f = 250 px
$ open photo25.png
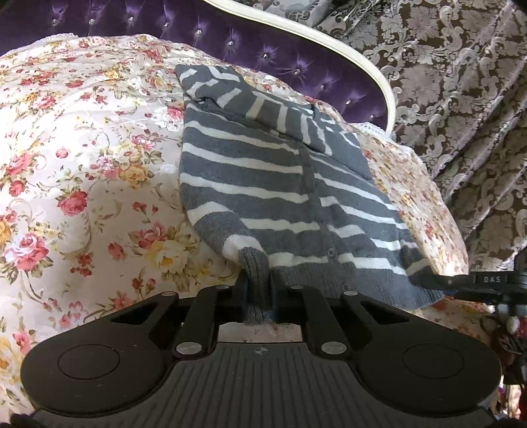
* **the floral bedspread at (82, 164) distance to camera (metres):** 0.157
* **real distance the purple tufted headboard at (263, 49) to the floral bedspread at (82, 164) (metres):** 0.556
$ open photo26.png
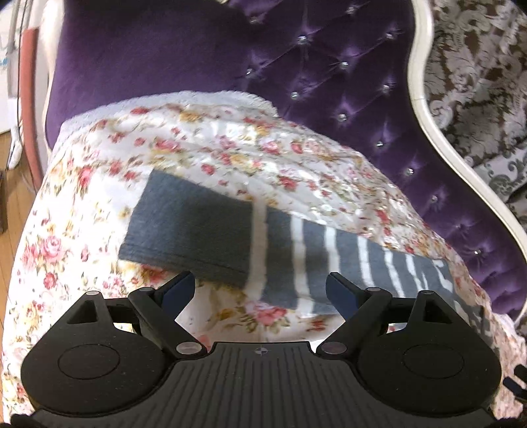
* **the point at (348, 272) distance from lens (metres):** 0.224
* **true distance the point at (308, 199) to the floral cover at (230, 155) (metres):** 0.100
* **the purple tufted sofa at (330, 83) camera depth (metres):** 0.418
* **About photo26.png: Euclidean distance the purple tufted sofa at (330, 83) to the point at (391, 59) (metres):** 0.151
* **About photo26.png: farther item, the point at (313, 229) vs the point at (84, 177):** point at (313, 229)
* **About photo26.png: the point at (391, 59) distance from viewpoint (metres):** 0.366
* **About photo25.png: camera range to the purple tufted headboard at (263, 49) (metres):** 0.520
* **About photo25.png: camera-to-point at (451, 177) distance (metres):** 0.709
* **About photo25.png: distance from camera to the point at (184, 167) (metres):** 0.204
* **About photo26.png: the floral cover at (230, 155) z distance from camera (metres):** 0.261
